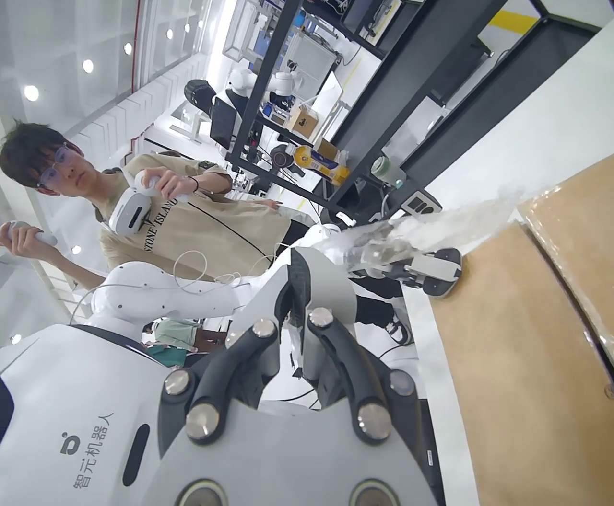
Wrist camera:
1. Roughly how much farther back than pixel (233, 267) is pixel (399, 175)?
A. 3.1 in B. 1.7 in C. 5.6 in D. 1.0 in
C. 5.6 in
2. Guess how far pixel (478, 275) is from the lens.
A. 18.0 in B. 4.4 in C. 2.2 in D. 8.9 in
D. 8.9 in
3. What is the range offset of pixel (213, 132) behind pixel (488, 105)?
A. 14.8 in B. 23.5 in
B. 23.5 in
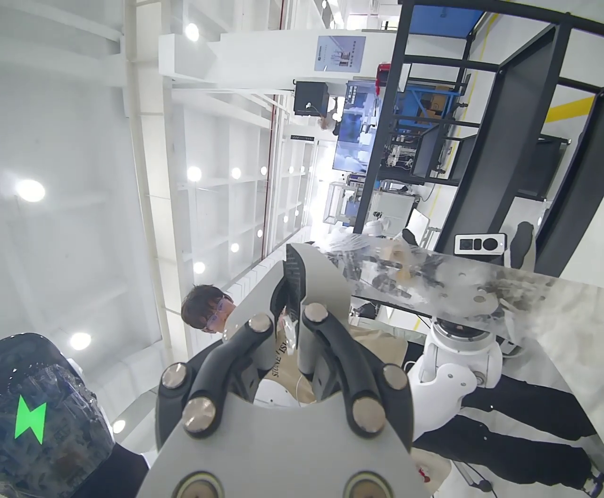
4. Guess how far pixel (510, 475) is from the lens.
A. 34.7 in B. 16.4 in C. 23.8 in
C. 23.8 in
5. What is the range offset of pixel (212, 317) behind pixel (457, 396)?
A. 24.4 in B. 16.8 in
A. 24.4 in
